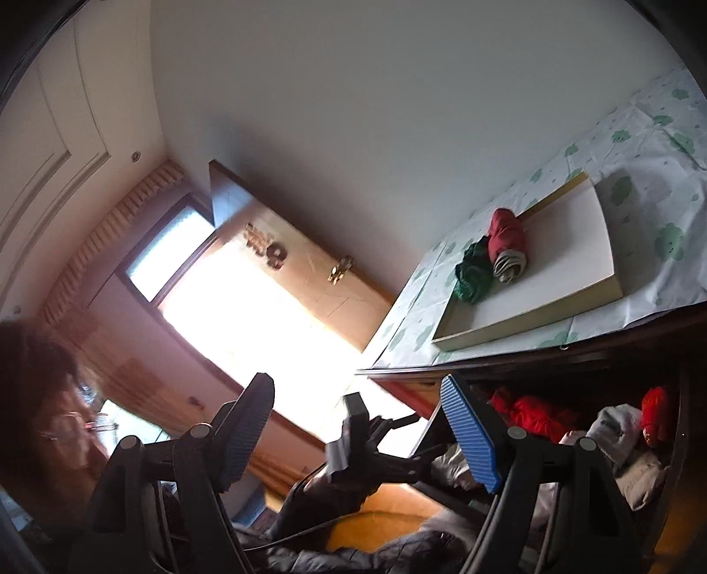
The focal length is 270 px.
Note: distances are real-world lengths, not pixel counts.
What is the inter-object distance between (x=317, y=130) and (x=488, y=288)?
84.8 cm

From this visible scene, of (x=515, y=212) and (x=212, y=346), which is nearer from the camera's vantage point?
(x=515, y=212)

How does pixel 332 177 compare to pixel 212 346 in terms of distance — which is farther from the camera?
pixel 212 346

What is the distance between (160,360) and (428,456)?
2028 millimetres

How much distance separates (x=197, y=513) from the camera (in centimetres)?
4.4

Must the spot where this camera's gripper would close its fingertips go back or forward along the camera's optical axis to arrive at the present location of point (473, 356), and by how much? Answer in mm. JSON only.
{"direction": "forward", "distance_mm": 224}

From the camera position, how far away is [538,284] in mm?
319

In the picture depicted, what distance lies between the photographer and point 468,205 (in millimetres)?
788

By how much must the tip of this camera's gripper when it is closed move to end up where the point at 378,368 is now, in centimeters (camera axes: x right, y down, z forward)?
(4.8, 11.3, 51.7)

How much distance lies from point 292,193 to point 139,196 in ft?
5.190

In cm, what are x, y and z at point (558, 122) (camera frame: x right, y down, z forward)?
(47.1, -43.0, 39.8)

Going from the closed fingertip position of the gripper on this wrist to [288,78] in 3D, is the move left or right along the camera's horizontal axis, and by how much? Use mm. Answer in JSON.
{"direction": "left", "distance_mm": 250}

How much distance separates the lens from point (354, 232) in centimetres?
121.3

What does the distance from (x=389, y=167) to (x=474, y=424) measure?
3.042ft

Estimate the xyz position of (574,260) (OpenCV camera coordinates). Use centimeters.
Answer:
(28.1, -5.9, 27.0)

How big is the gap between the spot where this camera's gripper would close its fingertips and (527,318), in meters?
0.238

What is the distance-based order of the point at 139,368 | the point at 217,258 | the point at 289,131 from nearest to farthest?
the point at 289,131 < the point at 139,368 < the point at 217,258

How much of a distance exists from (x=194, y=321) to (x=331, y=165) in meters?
1.559

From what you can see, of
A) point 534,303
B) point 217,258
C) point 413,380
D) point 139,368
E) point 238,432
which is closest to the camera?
point 238,432

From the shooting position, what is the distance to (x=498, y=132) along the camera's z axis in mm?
534

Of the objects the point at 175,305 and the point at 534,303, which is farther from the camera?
the point at 175,305

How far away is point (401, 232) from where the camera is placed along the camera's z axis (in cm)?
106.0

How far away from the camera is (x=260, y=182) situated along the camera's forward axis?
1311 mm

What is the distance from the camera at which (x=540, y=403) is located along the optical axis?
295 mm

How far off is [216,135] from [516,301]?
163.5cm

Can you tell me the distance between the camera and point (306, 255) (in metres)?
1.438

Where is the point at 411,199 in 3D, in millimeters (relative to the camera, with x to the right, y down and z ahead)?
(190, -375, 906)
